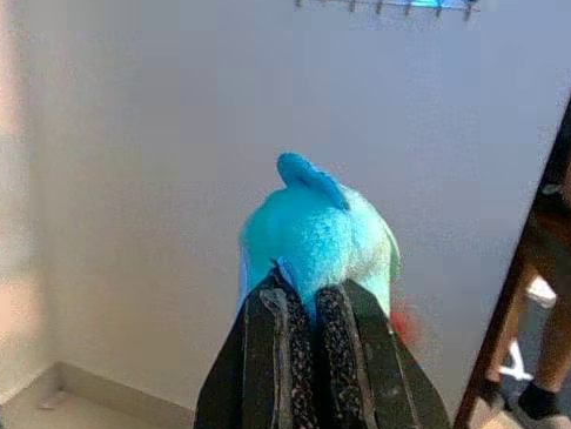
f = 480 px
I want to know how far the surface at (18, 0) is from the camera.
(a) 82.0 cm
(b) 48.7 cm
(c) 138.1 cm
(a) 82.0 cm
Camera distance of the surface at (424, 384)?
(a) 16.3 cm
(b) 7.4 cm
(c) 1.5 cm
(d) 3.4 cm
(b) 7.4 cm
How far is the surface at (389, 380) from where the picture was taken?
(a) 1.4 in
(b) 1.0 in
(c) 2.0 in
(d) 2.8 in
(d) 2.8 in
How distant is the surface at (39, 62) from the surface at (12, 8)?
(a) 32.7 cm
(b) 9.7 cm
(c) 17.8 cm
(b) 9.7 cm
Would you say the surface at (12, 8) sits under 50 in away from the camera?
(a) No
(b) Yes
(b) Yes
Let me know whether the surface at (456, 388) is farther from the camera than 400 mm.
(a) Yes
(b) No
(a) Yes
